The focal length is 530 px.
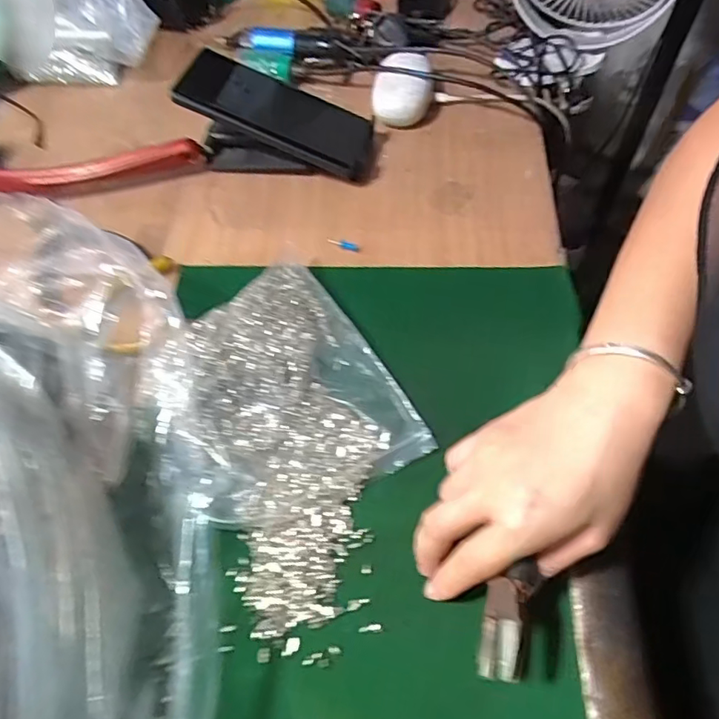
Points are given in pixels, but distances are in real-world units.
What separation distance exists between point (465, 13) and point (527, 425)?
21.75 inches

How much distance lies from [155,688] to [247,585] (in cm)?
6.7

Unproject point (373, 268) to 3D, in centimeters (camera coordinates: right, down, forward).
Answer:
(1.2, -7.2, 42.5)

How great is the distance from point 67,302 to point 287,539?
0.836 feet

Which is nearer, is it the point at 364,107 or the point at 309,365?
the point at 309,365

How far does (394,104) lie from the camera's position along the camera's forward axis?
0.502 m

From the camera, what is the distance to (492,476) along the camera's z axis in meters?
0.261

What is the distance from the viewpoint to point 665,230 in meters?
0.283

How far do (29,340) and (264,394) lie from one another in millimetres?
155

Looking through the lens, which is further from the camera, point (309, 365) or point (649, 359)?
point (309, 365)

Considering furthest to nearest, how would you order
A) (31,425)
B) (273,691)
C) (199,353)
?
(199,353), (31,425), (273,691)

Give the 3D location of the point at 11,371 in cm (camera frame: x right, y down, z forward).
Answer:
(-20.4, 0.7, 31.6)

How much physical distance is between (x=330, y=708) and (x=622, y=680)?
148 mm

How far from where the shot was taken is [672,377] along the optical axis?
247mm

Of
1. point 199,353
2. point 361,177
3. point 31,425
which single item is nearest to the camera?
point 31,425

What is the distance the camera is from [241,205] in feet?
1.569

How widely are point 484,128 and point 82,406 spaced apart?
0.423 m

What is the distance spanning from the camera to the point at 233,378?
352 millimetres

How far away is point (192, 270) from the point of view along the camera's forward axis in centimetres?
44.5

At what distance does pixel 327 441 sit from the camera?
341 mm

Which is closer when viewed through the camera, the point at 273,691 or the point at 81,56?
the point at 273,691

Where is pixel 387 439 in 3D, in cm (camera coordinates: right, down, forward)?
(1.8, 5.1, 34.2)

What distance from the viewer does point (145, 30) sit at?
1.766 feet
